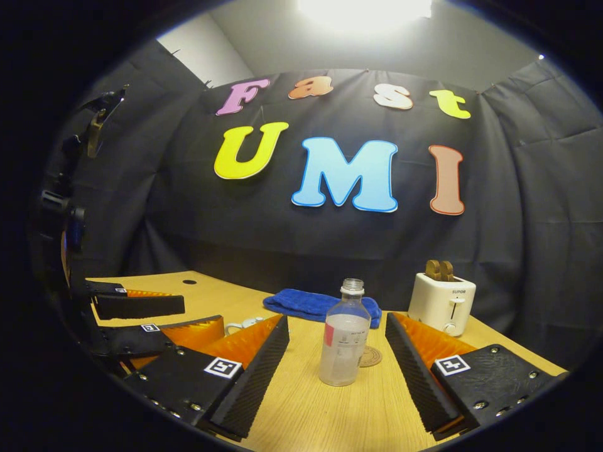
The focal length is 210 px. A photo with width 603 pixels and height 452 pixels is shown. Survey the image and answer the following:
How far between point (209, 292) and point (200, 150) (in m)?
0.726

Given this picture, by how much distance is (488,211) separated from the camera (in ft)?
1.699

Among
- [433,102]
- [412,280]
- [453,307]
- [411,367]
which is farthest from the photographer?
[433,102]

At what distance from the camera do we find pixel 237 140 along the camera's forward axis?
838mm

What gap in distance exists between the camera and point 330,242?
2.201ft

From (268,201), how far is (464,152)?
0.867m

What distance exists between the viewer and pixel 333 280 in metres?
0.655

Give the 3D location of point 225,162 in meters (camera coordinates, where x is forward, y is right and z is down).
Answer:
(0.820, -0.350, -0.318)

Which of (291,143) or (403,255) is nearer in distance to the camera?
(403,255)

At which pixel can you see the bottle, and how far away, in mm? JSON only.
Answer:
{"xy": [344, 336], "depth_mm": 209}

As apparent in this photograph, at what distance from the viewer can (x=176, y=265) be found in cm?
79.0

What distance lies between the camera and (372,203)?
648 millimetres

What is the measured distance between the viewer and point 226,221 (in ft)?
2.628

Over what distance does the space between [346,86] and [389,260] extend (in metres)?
1.023

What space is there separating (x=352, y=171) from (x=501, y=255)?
0.706 m

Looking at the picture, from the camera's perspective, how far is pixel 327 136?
76.2 centimetres

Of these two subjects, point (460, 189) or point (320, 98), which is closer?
point (460, 189)

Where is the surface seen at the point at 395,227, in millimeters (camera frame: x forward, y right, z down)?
(616, 312, 5)
